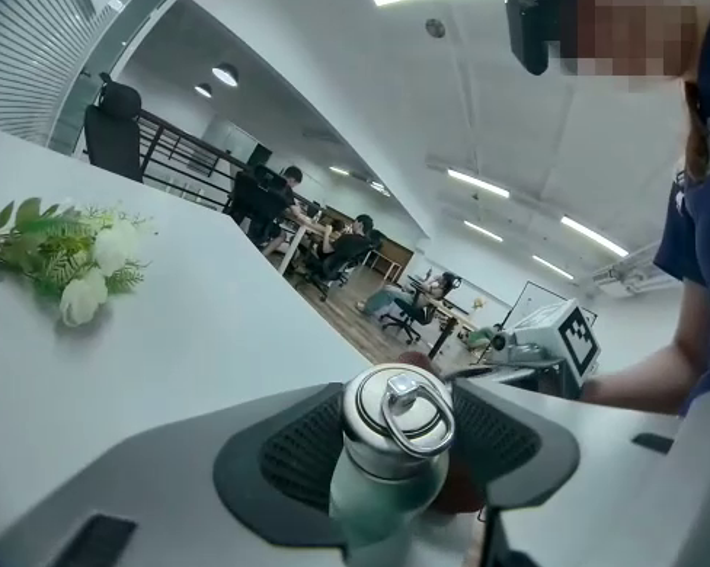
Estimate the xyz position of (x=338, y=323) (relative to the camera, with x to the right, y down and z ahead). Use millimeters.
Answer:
(-183, 426, 2354)

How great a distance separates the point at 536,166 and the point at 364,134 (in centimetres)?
312.2

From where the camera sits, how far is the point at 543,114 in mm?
1887

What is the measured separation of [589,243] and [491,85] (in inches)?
155.13

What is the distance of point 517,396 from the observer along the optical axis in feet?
0.197

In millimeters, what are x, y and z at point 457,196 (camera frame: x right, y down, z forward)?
(2635, -2309, 5130)

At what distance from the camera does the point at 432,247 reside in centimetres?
527.4

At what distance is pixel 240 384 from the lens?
21.6 centimetres

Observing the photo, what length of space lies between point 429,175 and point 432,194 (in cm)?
55.5

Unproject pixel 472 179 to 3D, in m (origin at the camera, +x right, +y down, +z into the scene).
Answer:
(2.102, -1.951, 3.452)

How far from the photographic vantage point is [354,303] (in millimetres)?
3255

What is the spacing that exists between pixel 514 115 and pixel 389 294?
333.3cm

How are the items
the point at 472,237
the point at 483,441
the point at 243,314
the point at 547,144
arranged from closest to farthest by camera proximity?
the point at 483,441 < the point at 243,314 < the point at 547,144 < the point at 472,237

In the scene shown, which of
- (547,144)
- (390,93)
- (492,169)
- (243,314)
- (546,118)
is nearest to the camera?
(243,314)

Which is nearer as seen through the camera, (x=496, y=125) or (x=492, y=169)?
(x=496, y=125)

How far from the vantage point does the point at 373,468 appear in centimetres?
8.3

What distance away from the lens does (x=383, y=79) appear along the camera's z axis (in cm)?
277.9

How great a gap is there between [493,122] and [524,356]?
4188 mm

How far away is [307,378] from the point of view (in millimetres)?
282

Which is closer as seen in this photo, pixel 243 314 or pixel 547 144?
pixel 243 314

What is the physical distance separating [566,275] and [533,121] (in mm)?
4106

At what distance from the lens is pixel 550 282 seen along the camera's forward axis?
14.008 ft

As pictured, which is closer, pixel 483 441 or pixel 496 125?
pixel 483 441
